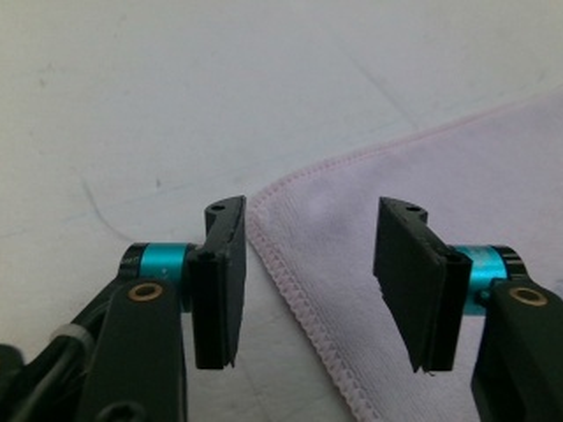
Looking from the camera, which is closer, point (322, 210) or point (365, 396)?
point (365, 396)

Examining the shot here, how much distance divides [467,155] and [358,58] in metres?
0.080

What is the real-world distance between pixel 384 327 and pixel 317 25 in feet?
0.593

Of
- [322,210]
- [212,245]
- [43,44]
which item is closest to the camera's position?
[212,245]

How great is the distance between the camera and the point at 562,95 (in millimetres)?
229

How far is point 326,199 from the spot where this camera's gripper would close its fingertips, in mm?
35

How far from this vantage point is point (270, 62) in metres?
0.193

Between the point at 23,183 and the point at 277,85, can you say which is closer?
the point at 23,183

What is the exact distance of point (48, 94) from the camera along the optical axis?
151mm

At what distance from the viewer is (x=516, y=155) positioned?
7.27 inches

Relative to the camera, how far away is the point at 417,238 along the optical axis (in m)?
0.080

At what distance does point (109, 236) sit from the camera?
0.391 ft

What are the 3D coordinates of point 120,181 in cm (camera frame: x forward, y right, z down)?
(13.2, -5.6, -1.0)

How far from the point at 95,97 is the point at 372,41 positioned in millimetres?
157

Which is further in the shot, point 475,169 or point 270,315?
point 475,169

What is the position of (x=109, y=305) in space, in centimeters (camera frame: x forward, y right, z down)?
(6.4, -2.9, 1.6)

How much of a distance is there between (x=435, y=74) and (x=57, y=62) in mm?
192

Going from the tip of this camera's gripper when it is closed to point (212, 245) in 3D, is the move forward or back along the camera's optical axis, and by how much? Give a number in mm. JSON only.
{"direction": "back", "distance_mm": 39}

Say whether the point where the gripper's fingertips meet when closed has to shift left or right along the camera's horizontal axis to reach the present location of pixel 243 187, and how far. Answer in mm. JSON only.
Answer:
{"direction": "left", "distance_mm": 22}

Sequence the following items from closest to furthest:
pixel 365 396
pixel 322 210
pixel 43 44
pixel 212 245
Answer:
pixel 212 245 → pixel 365 396 → pixel 322 210 → pixel 43 44

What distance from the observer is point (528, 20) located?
29.2 centimetres

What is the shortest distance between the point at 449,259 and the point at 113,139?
125 mm

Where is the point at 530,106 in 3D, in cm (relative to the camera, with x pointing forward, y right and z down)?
(21.5, 13.9, -5.9)

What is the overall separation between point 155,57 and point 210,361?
153 mm

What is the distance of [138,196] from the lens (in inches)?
5.13

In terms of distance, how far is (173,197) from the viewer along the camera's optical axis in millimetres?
133

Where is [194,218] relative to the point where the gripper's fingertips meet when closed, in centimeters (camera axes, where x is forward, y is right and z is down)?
(1.6, -3.7, -0.5)
